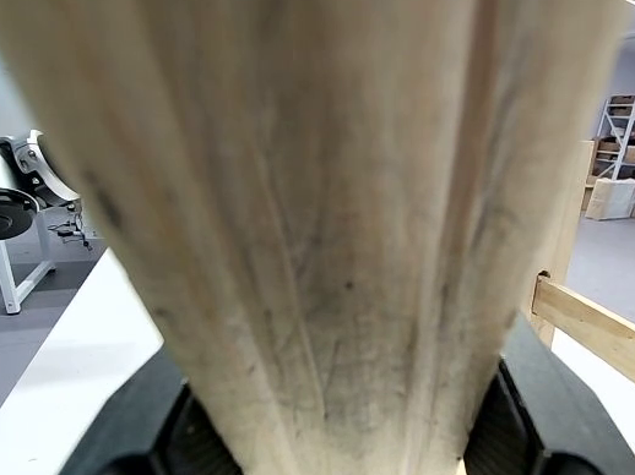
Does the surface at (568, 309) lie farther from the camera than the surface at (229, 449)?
Yes.
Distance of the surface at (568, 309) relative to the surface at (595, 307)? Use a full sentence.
Measured point to point, the surface at (595, 307) and the surface at (568, 309) are 18 millimetres apart.
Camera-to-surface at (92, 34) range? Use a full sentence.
The z-distance from the camera to the surface at (92, 34) is 36 millimetres.
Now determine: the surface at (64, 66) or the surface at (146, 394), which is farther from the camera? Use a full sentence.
In terms of distance to the camera, between the surface at (64, 66) and the surface at (146, 394) the larger belongs to the surface at (146, 394).
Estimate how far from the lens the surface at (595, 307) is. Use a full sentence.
The surface at (595, 307) appears at a camera distance of 207 millimetres.
